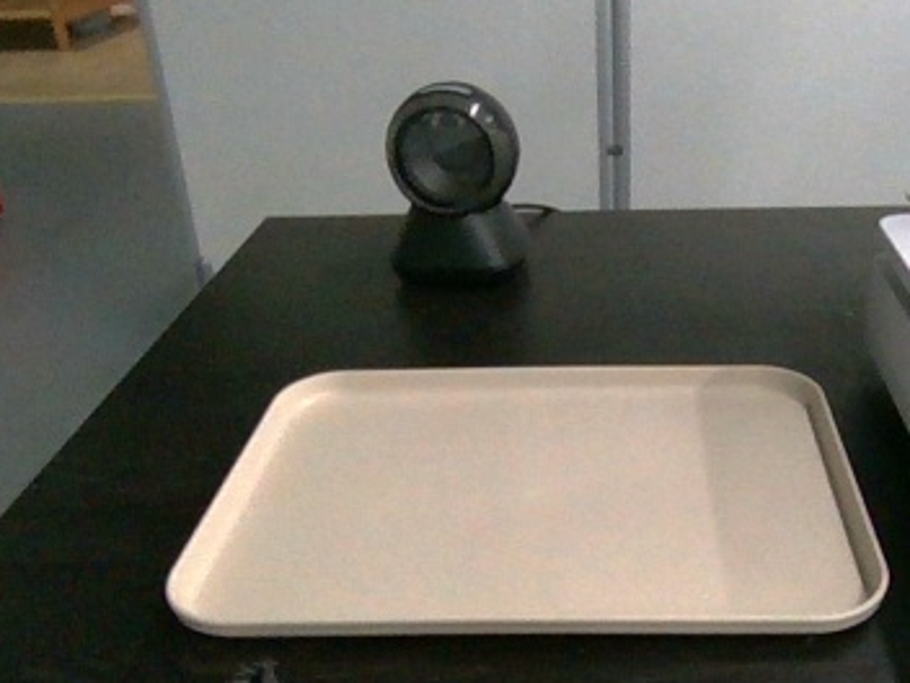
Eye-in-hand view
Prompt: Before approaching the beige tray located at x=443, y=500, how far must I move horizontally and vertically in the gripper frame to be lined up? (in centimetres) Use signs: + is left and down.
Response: [+8.9, +21.1]

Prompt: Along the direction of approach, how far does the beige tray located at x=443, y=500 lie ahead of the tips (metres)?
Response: 0.349

